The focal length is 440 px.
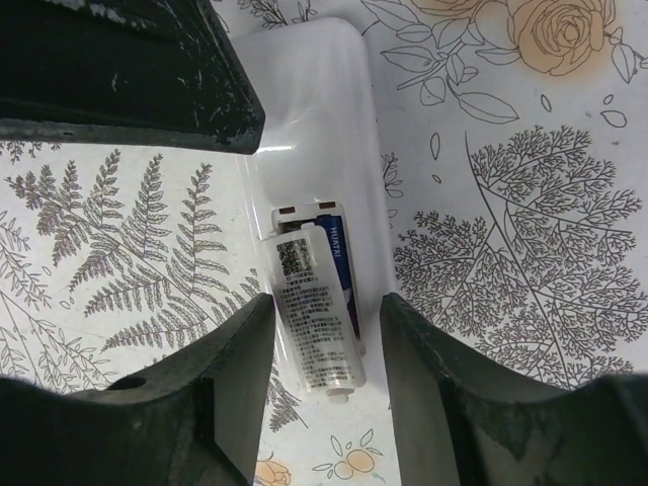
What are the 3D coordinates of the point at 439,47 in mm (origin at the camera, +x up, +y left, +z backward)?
(64, -38, -142)

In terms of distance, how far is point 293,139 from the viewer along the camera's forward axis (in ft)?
0.447

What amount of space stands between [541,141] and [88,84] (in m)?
0.132

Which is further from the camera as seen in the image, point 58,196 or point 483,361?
point 58,196

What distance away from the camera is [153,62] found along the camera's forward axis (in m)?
0.090

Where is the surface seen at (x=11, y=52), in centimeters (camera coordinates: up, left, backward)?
(3.1, 5.0, -7.1)

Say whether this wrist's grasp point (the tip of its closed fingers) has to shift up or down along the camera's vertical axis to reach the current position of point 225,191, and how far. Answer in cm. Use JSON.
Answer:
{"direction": "up", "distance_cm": 3.9}

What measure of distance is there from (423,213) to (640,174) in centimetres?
7.1

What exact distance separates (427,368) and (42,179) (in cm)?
17.3

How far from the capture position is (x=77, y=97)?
81 millimetres

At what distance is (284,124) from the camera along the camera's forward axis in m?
0.135

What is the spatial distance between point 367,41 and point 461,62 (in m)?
0.032

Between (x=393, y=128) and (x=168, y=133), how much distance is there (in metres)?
0.081

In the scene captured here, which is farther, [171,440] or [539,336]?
[539,336]

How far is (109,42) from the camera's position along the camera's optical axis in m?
0.083

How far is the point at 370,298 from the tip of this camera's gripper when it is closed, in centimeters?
1.5

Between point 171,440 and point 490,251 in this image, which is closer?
point 171,440

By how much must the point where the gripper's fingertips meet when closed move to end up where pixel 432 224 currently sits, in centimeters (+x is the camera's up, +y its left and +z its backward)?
(2.7, -3.8, -0.9)

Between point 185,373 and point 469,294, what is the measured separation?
0.115m

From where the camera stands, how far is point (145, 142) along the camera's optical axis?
0.312 ft

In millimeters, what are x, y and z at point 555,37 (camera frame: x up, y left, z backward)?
(64, -73, -136)

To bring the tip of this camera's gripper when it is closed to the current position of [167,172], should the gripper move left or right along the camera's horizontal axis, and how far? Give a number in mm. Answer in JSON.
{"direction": "left", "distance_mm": 61}

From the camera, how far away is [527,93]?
14.1 centimetres

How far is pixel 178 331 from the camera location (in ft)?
0.620

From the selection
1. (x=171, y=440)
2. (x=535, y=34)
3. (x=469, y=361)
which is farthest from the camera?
(x=535, y=34)

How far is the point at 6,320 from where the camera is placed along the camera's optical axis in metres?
0.203

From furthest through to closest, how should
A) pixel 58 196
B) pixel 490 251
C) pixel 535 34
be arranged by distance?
pixel 58 196
pixel 490 251
pixel 535 34
